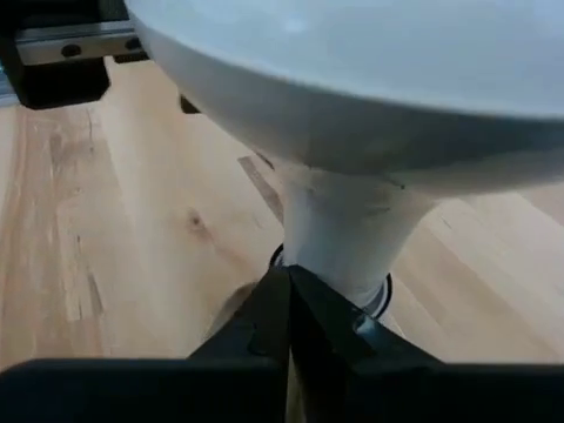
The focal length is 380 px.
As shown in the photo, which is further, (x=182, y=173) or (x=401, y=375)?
(x=182, y=173)

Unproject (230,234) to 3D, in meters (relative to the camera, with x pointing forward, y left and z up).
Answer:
(0.236, 0.032, -0.014)

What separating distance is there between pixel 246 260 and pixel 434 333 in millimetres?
107

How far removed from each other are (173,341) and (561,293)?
217 millimetres

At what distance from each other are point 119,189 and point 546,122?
250 millimetres

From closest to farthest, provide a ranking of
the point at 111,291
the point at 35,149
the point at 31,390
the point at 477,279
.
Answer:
1. the point at 31,390
2. the point at 111,291
3. the point at 477,279
4. the point at 35,149

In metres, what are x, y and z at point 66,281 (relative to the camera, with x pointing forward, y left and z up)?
(0.199, 0.118, -0.038)

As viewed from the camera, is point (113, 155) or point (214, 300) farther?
point (113, 155)

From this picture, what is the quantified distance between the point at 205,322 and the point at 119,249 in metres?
0.072

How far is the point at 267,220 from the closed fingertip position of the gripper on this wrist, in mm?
139

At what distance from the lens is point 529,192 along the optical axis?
11.62 inches

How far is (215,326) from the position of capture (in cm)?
18.9

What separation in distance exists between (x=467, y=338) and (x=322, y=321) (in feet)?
0.520

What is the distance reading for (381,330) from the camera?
0.069 m

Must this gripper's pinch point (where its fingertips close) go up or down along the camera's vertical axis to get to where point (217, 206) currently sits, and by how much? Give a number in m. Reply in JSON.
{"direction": "up", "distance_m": 0.023}

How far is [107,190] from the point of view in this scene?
0.254m

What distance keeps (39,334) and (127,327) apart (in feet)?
0.139

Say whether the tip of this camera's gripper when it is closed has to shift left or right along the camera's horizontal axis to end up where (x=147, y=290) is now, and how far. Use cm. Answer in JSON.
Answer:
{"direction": "left", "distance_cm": 7.5}

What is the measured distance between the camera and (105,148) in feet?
0.943

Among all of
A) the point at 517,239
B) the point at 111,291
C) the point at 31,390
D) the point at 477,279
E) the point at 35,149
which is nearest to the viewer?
the point at 31,390

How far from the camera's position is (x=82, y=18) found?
0.375 ft

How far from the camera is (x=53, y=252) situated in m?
0.212

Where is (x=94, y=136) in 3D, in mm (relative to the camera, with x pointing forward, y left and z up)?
(298, 153, 61)

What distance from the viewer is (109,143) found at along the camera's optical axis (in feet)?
0.961

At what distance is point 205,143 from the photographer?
304 millimetres

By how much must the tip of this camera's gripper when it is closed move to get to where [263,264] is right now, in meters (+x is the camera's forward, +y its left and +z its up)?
(0.111, 0.013, -0.012)

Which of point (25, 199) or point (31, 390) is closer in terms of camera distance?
point (31, 390)
